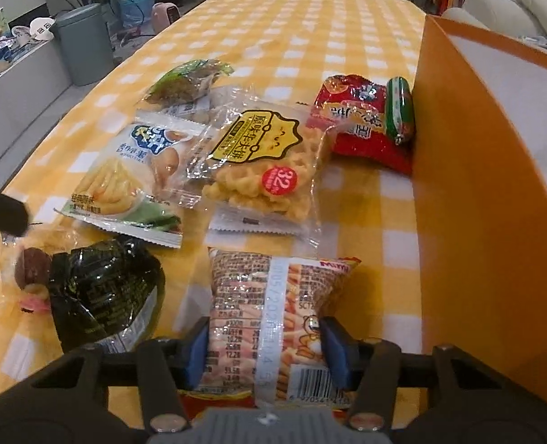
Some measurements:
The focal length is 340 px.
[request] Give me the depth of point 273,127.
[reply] ~0.220 m.
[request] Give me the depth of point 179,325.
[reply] ~0.173 m.
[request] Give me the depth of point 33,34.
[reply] ~1.157 m.
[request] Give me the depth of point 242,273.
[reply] ~0.149 m.
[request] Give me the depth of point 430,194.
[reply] ~0.189 m.
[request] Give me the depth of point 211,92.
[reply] ~0.301 m.
